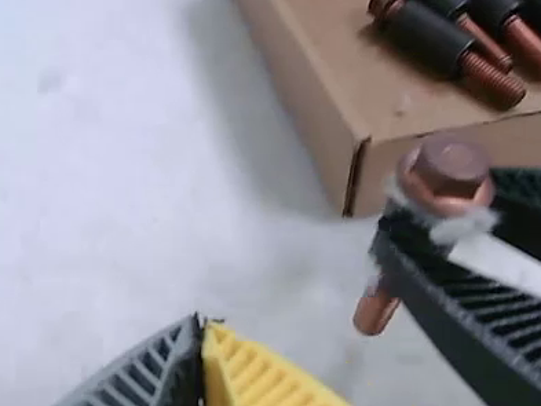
need distance pixel <136, 154> to pixel <230, 313>
(in cm) Just the number.
7.5

Say which is more distant from the camera: pixel <230, 313> or pixel <408, 47>.
pixel <408, 47>

Does pixel <267, 47> sit beyond the 20 cm mark from the camera?
yes

Figure out the depth difference between pixel <136, 154> and the closer pixel <402, 182>
(in cm) Just the number.
9.3

How far off is pixel <35, 218> from whoever took this picture (cm)? Just the number.
21.7

From where this photo was taken, how far away is pixel <342, 388> (cm)? Just the number.
18.5

